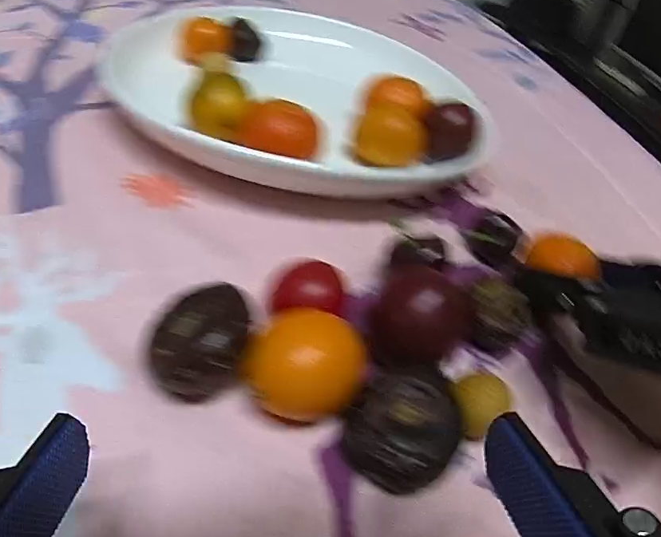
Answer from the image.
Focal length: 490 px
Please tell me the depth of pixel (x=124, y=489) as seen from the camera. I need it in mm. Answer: 132 mm
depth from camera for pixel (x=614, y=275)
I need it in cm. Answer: 23 cm
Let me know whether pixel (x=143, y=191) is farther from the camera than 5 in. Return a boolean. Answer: true
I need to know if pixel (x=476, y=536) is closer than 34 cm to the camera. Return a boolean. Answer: true
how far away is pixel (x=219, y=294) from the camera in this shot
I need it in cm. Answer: 16 cm
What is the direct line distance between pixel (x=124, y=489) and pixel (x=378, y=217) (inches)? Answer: 7 in
